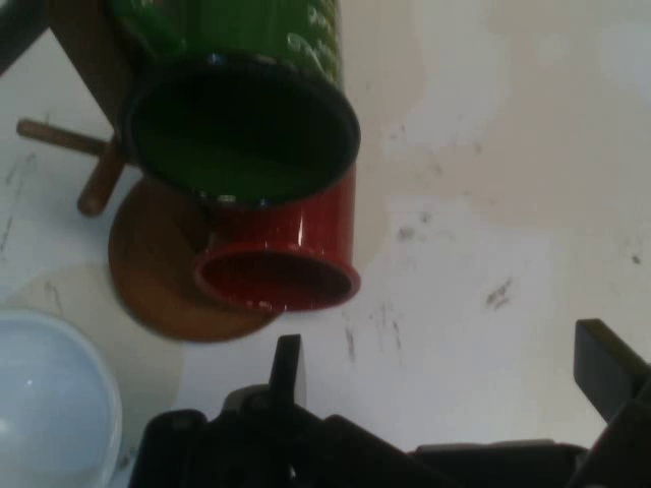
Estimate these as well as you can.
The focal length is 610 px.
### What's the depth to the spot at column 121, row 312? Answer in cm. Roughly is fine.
45

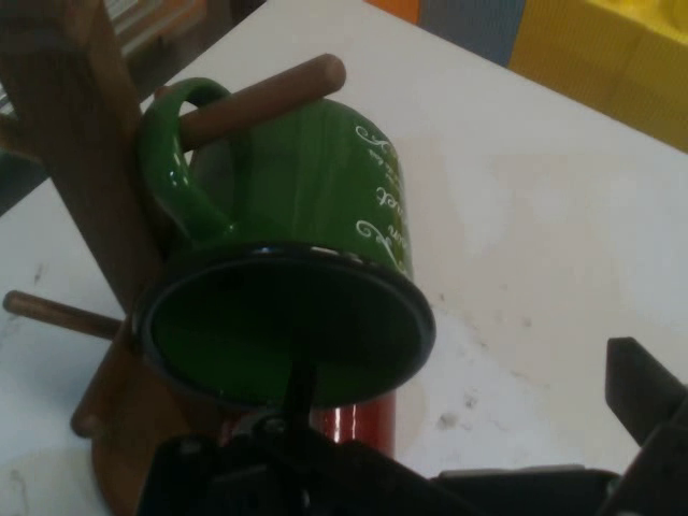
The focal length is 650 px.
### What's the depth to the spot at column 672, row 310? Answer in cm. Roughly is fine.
48

